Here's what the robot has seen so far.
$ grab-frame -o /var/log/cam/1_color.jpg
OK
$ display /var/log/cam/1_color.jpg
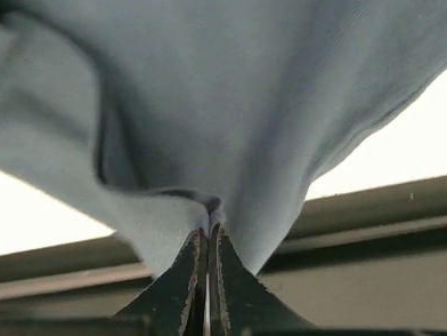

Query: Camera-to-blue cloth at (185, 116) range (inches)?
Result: 6.6
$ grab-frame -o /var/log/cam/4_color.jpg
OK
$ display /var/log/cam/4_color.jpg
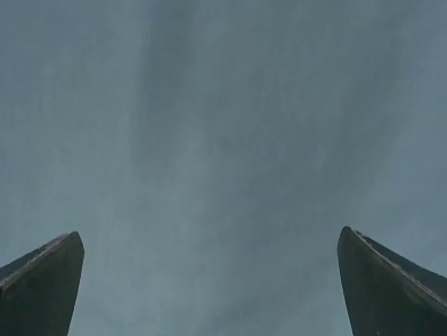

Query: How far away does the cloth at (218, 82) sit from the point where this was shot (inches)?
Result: 11.4
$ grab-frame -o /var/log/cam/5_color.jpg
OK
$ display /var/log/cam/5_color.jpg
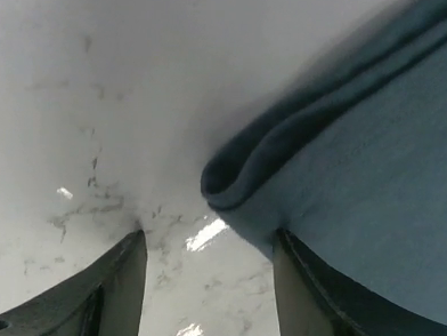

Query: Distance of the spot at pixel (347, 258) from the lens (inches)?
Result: 6.8
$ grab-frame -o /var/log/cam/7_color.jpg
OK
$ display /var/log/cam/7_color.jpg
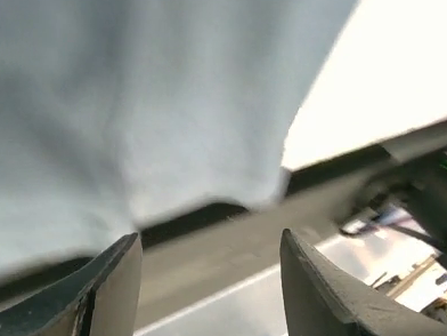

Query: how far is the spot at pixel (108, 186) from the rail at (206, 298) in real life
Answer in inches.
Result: 8.5
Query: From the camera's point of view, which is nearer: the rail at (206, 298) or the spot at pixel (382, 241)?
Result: rail at (206, 298)
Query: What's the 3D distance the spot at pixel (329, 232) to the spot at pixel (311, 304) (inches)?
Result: 13.8
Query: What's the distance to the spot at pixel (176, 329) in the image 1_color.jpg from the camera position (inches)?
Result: 2.8
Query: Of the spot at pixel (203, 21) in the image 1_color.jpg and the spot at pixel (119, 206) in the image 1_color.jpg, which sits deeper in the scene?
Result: spot at pixel (119, 206) in the image 1_color.jpg
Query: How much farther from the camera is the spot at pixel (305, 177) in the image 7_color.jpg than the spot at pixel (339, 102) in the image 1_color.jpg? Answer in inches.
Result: 6.7
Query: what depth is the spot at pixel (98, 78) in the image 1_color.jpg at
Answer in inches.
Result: 6.3
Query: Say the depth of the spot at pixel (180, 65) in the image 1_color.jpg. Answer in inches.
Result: 6.3
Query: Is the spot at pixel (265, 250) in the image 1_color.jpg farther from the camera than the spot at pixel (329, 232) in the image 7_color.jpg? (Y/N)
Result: N
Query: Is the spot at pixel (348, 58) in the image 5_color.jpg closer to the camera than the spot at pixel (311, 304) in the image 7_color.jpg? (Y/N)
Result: N
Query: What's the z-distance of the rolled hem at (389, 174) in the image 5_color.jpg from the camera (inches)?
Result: 6.0
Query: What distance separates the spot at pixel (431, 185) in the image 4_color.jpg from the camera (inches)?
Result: 12.3
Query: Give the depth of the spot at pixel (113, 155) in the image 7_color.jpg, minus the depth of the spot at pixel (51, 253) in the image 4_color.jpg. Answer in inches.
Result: 2.5
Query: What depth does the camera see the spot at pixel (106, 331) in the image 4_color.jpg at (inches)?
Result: 12.3
